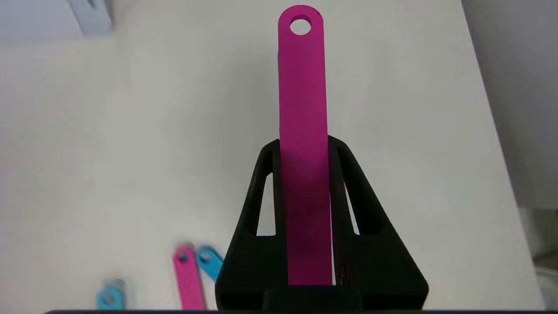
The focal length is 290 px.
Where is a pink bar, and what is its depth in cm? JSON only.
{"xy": [303, 110], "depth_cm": 12.1}
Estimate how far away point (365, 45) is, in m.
0.338
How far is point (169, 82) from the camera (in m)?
0.293
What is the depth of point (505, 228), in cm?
33.6
